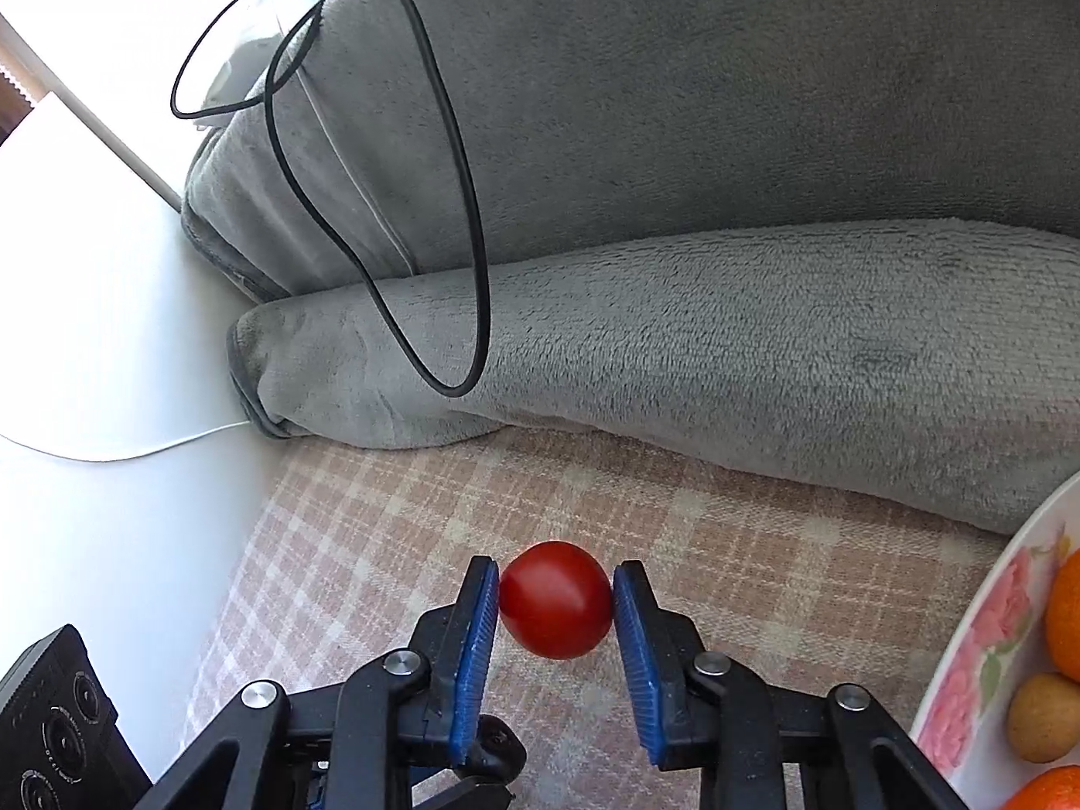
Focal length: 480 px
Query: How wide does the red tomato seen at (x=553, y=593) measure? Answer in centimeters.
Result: Around 3.1 centimeters
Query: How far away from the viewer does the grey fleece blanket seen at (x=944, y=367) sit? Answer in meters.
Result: Around 0.076 meters
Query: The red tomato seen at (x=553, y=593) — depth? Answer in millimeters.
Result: Around 115 millimeters
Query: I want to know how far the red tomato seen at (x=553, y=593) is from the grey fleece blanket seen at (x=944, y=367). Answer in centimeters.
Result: Around 10.8 centimeters
